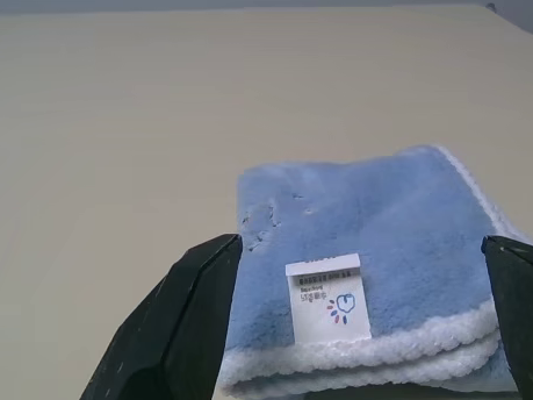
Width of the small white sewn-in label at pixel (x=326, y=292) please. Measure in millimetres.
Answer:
24 mm.
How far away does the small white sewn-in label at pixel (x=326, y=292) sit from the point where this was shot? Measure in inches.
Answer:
6.0 in.
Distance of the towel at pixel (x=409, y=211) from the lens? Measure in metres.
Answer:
0.173 m.
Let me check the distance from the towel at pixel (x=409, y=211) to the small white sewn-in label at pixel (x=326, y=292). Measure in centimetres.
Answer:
4.7 cm.
